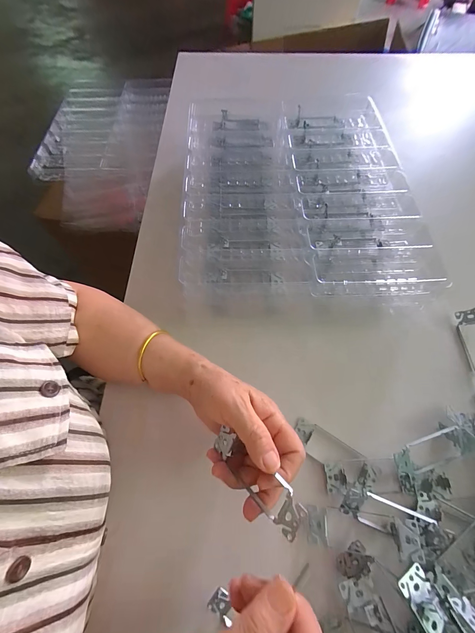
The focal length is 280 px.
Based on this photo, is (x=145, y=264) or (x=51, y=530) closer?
(x=51, y=530)

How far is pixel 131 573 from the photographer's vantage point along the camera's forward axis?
0.274 meters

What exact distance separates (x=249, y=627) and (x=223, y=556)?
0.126m

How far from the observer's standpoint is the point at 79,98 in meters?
0.811

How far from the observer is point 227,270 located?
14.66 inches

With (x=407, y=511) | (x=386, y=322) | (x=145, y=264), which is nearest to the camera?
(x=407, y=511)

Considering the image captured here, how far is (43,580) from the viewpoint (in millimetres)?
180

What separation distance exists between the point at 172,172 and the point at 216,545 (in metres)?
0.592

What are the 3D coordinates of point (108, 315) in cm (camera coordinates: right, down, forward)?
(-15.9, -0.1, 33.9)

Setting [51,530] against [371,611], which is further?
[371,611]

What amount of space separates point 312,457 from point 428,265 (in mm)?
293

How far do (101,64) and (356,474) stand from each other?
289.3 centimetres

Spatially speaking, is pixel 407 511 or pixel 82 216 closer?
pixel 407 511

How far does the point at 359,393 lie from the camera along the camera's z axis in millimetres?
395

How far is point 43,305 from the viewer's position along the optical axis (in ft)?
0.877

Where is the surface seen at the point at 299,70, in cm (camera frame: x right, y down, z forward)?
(17.9, -70.8, 79.2)

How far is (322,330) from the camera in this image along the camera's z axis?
40.9 cm

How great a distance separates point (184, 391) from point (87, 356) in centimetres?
13.3

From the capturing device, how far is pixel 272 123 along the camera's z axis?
50.7 cm

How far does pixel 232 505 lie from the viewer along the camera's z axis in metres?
0.315

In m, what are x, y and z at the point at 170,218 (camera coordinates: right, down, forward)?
(-0.132, -0.194, 0.545)

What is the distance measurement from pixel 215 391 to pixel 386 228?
335mm

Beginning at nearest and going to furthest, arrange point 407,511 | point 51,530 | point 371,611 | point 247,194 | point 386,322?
point 51,530
point 371,611
point 407,511
point 386,322
point 247,194
